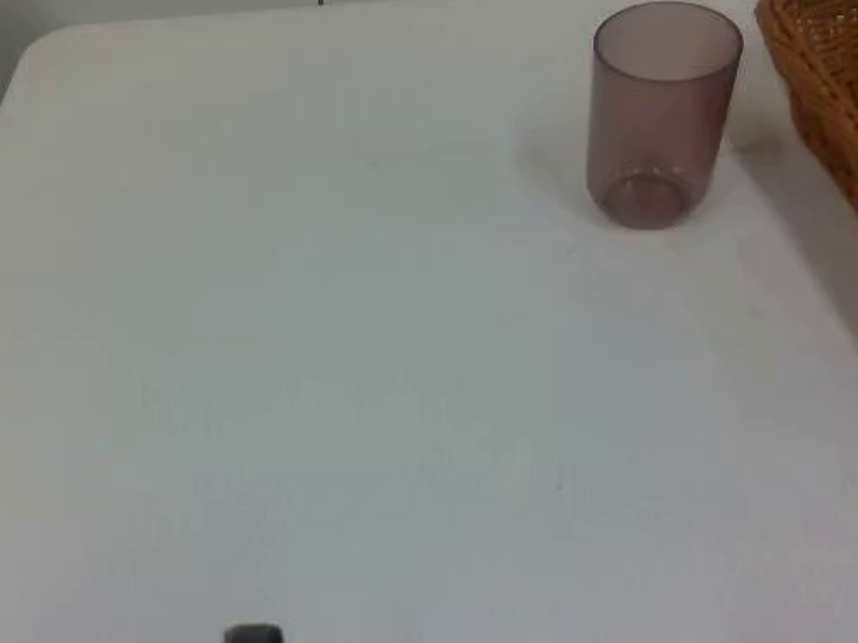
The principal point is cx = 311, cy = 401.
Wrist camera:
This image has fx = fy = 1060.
What translation vector, in millimeters, points from the camera to the purple cup? Axes: x right, y down, z forward. Answer: (167, -137, 508)
